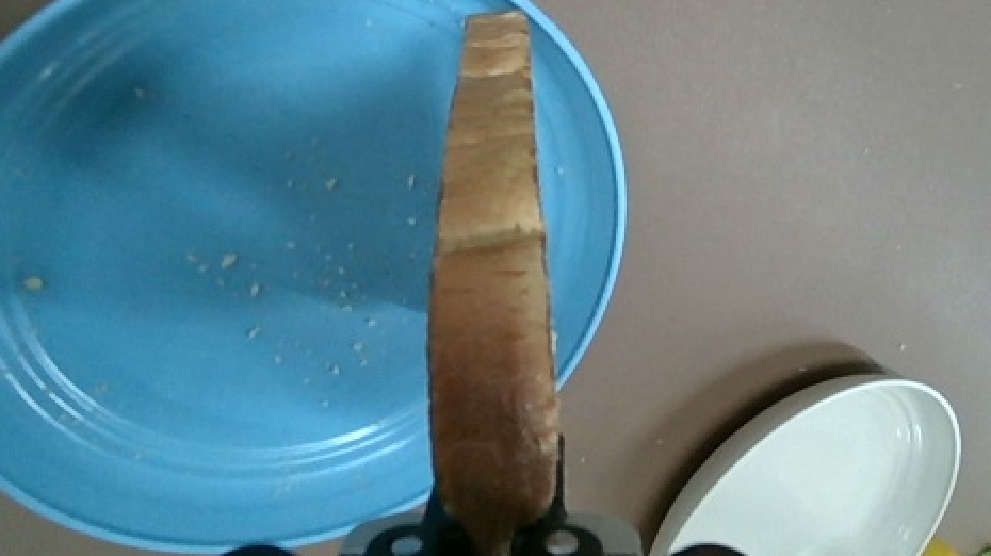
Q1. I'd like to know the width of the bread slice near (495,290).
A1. roughly 1.7 centimetres

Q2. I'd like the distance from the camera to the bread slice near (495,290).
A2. It's about 11.5 centimetres away.

